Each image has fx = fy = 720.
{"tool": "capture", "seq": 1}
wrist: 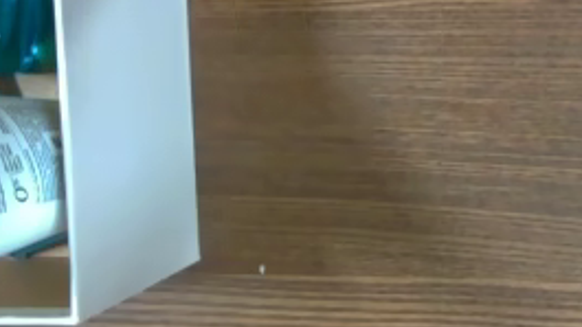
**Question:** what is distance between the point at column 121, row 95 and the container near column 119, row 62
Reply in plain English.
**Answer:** Estimated: 1.2 cm.

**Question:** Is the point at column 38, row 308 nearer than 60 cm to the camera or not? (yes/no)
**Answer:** yes

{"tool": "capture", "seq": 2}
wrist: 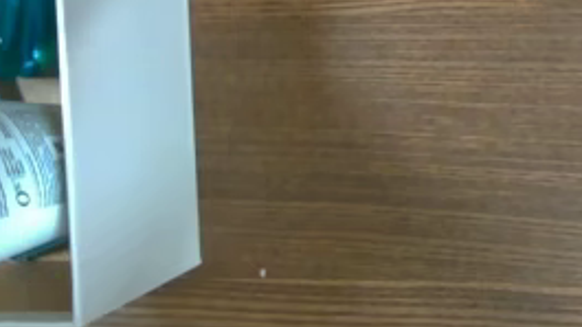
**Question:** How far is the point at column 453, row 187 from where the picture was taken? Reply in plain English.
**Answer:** 30.5 cm from the camera.

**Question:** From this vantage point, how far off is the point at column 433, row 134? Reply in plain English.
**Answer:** Somewhere near 30.5 cm.

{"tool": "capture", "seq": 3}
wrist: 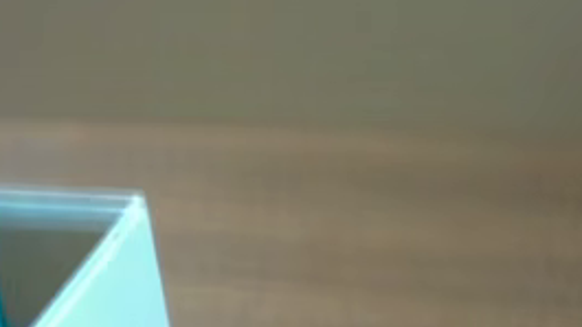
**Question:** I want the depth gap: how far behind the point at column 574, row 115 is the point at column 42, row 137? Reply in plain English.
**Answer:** Looks like 10.0 cm.

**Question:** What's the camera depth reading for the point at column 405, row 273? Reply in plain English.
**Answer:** The point at column 405, row 273 sits about 44.2 cm away.

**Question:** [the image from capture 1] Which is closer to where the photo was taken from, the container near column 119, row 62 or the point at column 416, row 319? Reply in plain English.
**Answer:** It's the container near column 119, row 62.

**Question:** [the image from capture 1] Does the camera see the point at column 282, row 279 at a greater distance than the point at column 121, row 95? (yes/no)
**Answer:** yes

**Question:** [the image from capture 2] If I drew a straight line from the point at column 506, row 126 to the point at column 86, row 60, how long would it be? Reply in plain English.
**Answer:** Roughly 16.9 cm.

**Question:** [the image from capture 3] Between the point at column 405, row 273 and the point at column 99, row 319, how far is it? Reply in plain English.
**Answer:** About 20.6 cm apart.

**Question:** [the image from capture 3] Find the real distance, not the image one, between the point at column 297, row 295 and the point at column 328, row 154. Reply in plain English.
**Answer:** roughly 19.3 cm

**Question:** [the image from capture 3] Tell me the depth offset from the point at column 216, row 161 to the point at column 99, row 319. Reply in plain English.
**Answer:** -30.8 cm, approximately.

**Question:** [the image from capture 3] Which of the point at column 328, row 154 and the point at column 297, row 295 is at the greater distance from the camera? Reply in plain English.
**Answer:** The point at column 328, row 154 is further.

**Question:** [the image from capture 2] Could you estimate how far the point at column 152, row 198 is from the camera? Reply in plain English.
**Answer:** Around 29.2 cm.

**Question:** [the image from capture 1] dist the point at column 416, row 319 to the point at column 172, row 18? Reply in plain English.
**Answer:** roughly 16.9 cm

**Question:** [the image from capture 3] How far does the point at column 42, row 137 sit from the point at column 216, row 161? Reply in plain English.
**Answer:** My estimate is 18.4 cm.

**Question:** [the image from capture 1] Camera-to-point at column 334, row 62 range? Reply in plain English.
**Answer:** The point at column 334, row 62 sits about 31.4 cm away.

